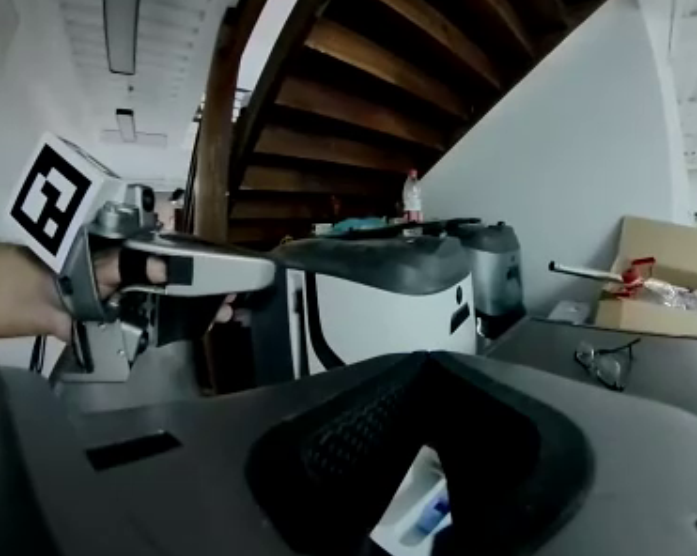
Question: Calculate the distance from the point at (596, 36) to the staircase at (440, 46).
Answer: about 99.7 centimetres

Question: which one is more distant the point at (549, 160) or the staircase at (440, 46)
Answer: the point at (549, 160)

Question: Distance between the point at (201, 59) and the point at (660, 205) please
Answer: about 333.1 centimetres

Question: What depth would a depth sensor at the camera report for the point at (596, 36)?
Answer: about 78.3 centimetres

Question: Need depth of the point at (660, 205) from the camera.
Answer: about 84.1 centimetres

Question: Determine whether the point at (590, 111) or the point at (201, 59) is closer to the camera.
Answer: the point at (590, 111)

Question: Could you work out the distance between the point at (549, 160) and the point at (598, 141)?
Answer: about 30.0 centimetres

